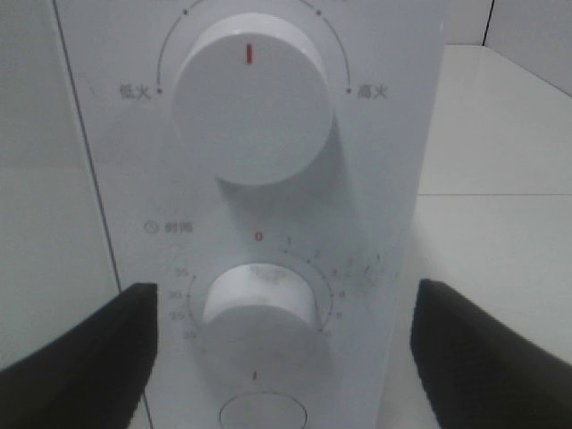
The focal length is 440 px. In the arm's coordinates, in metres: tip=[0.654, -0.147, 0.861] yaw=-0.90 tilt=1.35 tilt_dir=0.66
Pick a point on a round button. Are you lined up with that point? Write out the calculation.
Round button: at (261, 414)
Spot straight below the gripper: (281, 390)
Offset right in the image ≈ -0.006 m
Offset up in the image ≈ 0.019 m (as if seen from straight overhead; perspective puts the point's pixel below the landing spot)
Image right, in the arm's axes = (cos(yaw), sin(yaw)) = (cos(-0.90), sin(-0.90)) = (0.622, -0.783)
Image up, in the arm's axes = (-sin(yaw), cos(yaw)) = (0.783, 0.622)
Move = offset right × image right + offset up × image up = -0.006 × (0.622, -0.783) + 0.019 × (0.783, 0.622) = (0.011, 0.017) m
New position = tip + move = (0.654, -0.147) + (0.011, 0.017) = (0.665, -0.130) m
Distance to move = √(0.011² + 0.017²) = 0.02025 m
Lined up (within 0.02 m)? 0.02025 ≥ 0.02, so no
